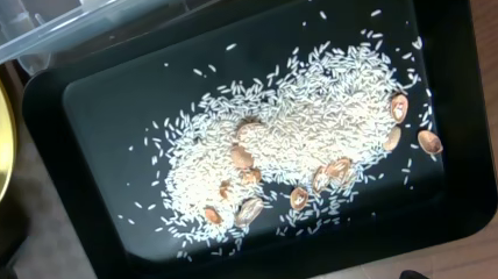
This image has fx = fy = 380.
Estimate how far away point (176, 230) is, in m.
0.299
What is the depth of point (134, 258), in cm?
31.0
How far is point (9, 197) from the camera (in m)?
0.301
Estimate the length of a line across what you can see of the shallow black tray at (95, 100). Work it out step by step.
True size: about 27.8 cm
Edge pixels: (56, 186), (478, 77)
Apparent size = sqrt((478 - 56)^2 + (186 - 77)^2) = 436 px
